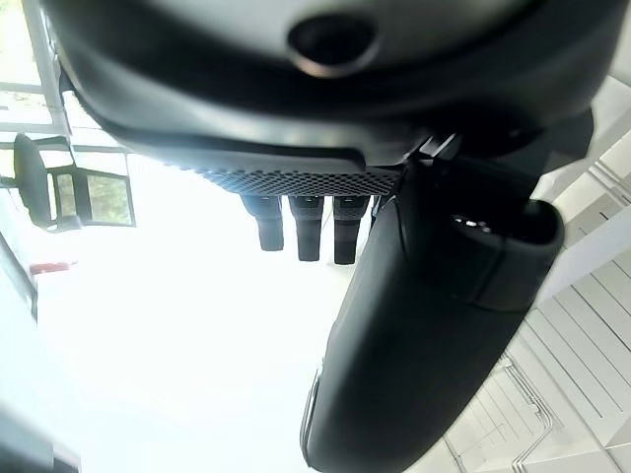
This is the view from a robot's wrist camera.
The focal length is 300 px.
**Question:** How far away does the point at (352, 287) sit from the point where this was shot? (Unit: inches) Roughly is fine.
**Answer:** Estimated at 3 in.

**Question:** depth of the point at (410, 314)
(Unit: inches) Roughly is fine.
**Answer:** I'd say 3 in.

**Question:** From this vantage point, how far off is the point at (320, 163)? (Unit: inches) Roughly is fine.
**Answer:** It's 3 in away.

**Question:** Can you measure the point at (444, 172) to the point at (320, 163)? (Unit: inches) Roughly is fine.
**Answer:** Roughly 1 in in a straight line.

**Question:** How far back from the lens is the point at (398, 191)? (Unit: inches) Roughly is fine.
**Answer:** 3 in, roughly.

